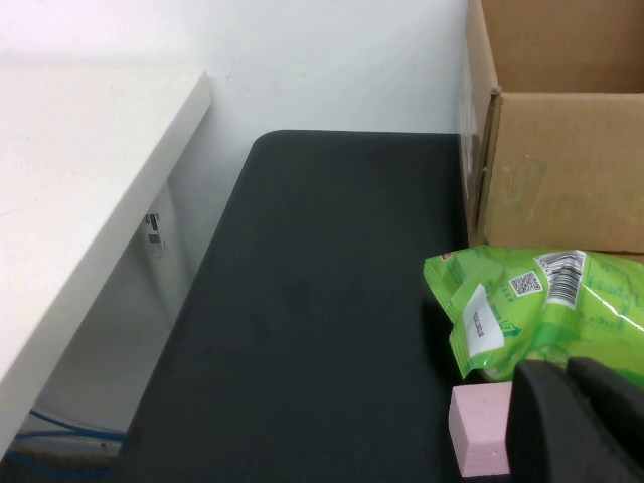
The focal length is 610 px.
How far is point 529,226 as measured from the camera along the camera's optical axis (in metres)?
0.38

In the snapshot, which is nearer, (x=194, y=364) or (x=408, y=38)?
(x=194, y=364)

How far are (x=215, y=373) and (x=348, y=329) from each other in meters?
0.09

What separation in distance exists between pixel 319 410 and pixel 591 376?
250 millimetres

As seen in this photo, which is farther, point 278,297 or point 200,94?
point 200,94

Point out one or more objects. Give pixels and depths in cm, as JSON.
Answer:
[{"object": "pink block", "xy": [482, 428], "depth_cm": 28.6}, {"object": "black bench", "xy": [322, 303], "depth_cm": 40.6}, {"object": "green bag", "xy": [543, 313], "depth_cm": 29.8}]

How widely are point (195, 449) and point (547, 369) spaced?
0.26m

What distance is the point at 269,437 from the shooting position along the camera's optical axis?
0.33 metres

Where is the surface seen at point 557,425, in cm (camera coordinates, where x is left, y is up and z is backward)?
(-3.4, -2.5, -8.6)

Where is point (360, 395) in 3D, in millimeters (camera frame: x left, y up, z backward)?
(-24, -83, -344)

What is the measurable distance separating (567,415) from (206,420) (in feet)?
0.91

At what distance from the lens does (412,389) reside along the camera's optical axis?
34.6 centimetres

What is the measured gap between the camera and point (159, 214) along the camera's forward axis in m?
0.50

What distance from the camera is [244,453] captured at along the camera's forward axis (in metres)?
0.32

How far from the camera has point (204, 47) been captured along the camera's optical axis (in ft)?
1.89

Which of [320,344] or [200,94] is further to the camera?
[200,94]

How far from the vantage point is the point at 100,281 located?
0.39 metres

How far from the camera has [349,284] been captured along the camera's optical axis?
420 millimetres
